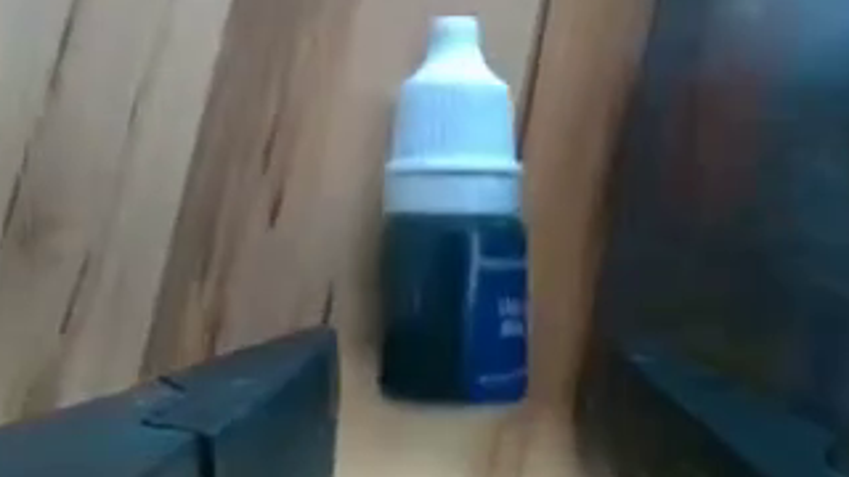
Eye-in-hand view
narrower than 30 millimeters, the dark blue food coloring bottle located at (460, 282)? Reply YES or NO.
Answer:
YES.
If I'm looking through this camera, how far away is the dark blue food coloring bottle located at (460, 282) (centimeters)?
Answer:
10.6 centimeters.
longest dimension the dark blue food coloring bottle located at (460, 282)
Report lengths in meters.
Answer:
0.050 meters.
